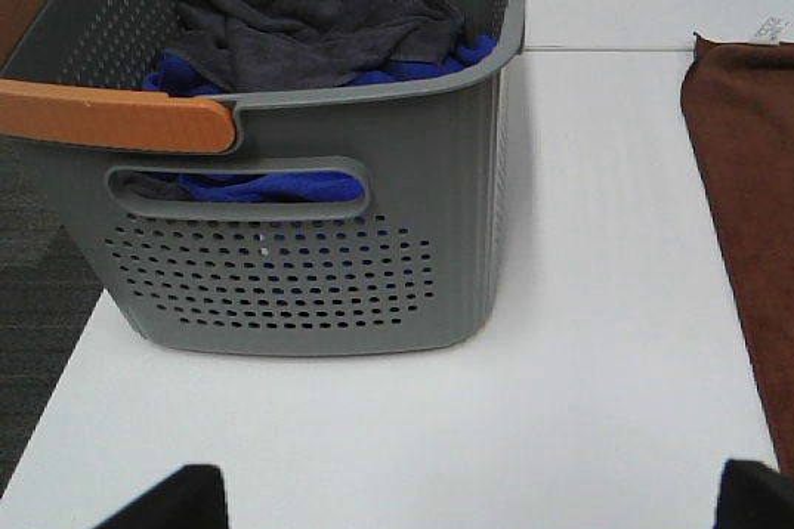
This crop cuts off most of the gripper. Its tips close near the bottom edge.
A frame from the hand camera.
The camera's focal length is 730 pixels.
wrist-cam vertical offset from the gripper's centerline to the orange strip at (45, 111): Up: 46 mm
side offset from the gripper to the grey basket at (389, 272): Left: 39 mm
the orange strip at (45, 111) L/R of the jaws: Left
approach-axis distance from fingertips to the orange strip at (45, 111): 215 mm
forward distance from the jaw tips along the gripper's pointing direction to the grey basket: 271 mm
